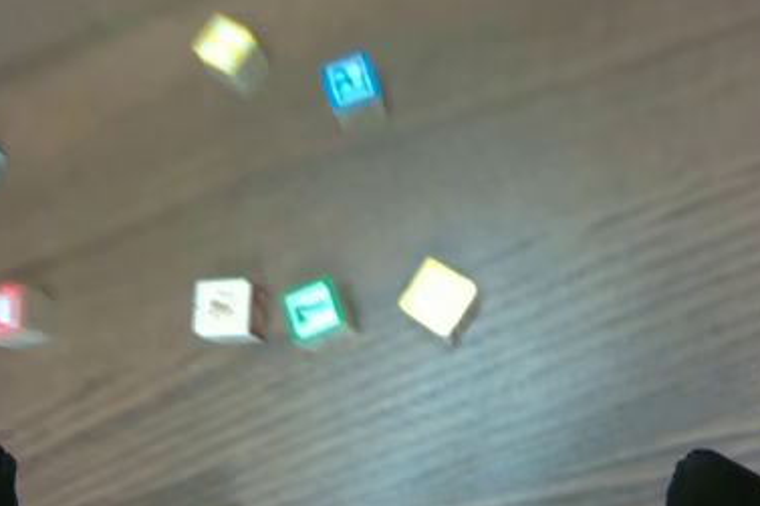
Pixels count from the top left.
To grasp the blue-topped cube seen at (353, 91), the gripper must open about 3 cm.
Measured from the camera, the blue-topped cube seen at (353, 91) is 39 cm away.
